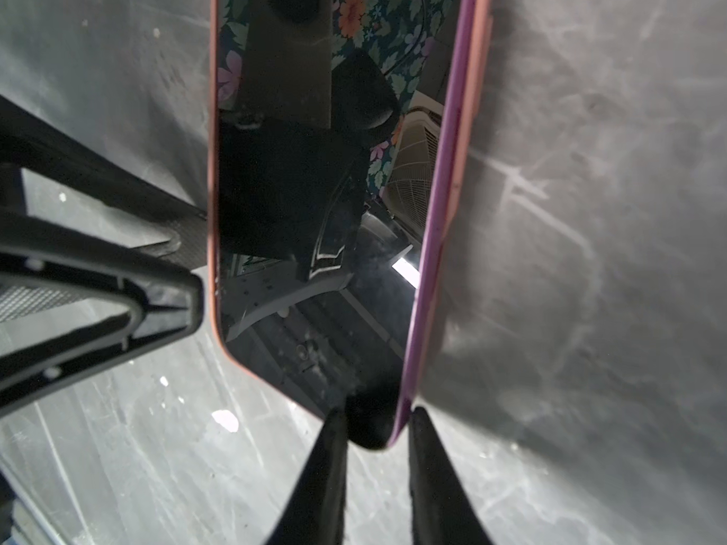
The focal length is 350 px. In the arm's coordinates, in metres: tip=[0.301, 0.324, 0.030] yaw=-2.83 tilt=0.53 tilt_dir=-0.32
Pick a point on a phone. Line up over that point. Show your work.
Phone: at (349, 42)
Where the gripper would land: (377, 411)
Offset right in the image: about -0.009 m
Offset up in the image: about 0.093 m
Image right, in the arm's axes = (cos(yaw), sin(yaw)) = (cos(-2.83), sin(-2.83)) = (-0.952, -0.307)
Image up, in the arm's axes = (-sin(yaw), cos(yaw)) = (0.307, -0.952)
Move = offset right * image right + offset up * image up = -0.009 * (-0.952, -0.307) + 0.093 * (0.307, -0.952) = (0.037, -0.086) m
New position = tip + move = (0.301, 0.324) + (0.037, -0.086) = (0.338, 0.238) m
Length of the move = sqrt(0.037^2 + (-0.086)^2) = 0.094 m
Lined up to begin with (within 0.02 m)? 0.094 >= 0.02, so no
